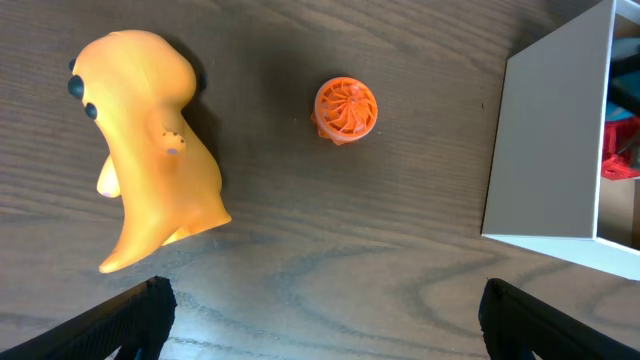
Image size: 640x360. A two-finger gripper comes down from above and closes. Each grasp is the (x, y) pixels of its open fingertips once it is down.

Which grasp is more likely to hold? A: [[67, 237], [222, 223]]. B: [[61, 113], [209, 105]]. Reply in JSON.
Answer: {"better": "B", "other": "slips"}

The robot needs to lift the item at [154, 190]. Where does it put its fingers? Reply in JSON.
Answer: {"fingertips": [[91, 153], [217, 131]]}

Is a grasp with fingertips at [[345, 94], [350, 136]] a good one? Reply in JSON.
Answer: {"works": false, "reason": "too_narrow"}

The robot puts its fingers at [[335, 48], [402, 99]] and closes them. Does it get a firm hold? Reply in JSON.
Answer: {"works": false, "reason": "misses"}

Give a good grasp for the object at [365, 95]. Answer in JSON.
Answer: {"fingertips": [[308, 84], [371, 144]]}

